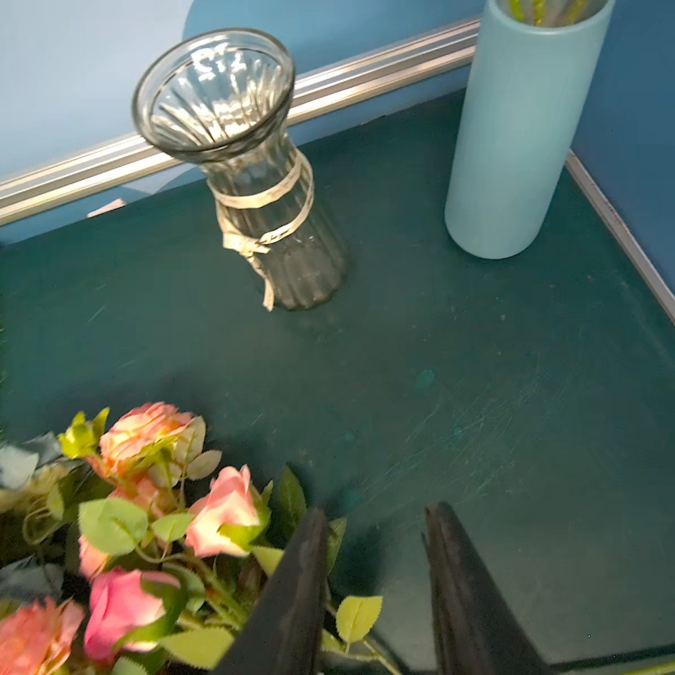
Sideways adjustment for the pink rosebud at (225, 507)? A rough figure will do.
Answer: To line the gripper up with the pink rosebud at (225, 507), it needs to move 12 centimetres left.
Estimate depth: the light-blue vase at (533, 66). A rough figure will do.
Answer: In this image, the depth of the light-blue vase is roughly 23 centimetres.
Which direction, left or right, aligns the end effector with the light-blue vase?
Answer: Relative to the end effector, the light-blue vase falls on the right.
In gripper-forward terms, how far away is the pink rosebud at (225, 507) from the tips? A rough figure will do.
Answer: Only counting the approach direction, the pink rosebud at (225, 507) is forward of the fingertip plane by 14 centimetres.
In the wrist cam view, is the light-blue vase up or down from where the gripper points, and by how much? A rough figure will do.
Answer: To line the gripper up with the light-blue vase in its own frame, it must move 11 centimetres up.
